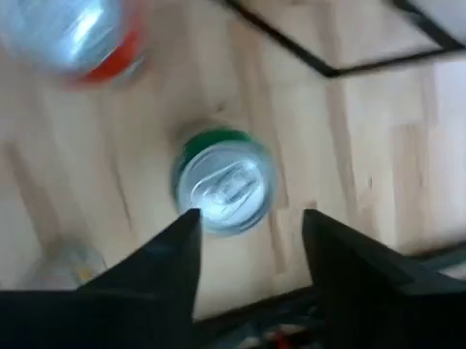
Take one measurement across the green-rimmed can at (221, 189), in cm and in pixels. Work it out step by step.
True span ≈ 6.0 cm
Edges: (209, 232), (238, 131)
Span in pixels = sqrt((238 - 209)^2 + (232 - 131)^2) = 105 px
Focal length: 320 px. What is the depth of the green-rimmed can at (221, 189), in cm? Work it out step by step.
Depth = focal length * true span / span in pixels = 320 * 6.0 / 105 = 18.3 cm
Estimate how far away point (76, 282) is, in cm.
24.3
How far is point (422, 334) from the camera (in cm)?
5.1
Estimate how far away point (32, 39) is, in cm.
14.7
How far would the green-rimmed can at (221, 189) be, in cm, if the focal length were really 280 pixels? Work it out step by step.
Depth = focal length * true span / span in pixels = 280 * 6.0 / 105 = 16.0 cm
